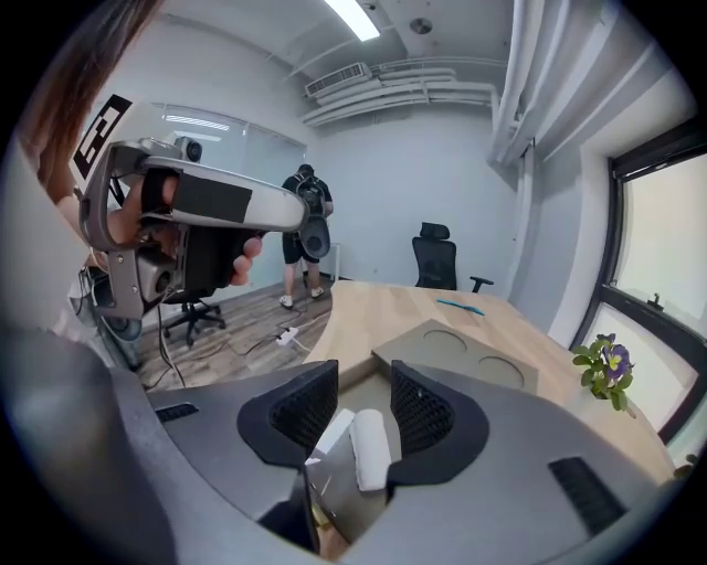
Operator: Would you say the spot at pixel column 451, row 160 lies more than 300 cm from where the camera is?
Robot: no
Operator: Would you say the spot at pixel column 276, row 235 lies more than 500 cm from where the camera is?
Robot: no
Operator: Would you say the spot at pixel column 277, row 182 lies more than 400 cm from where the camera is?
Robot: no
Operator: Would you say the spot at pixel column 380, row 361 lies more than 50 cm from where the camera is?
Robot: no
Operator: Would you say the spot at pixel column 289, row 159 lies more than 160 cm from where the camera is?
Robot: yes
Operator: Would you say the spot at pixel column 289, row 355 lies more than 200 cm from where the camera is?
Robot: no
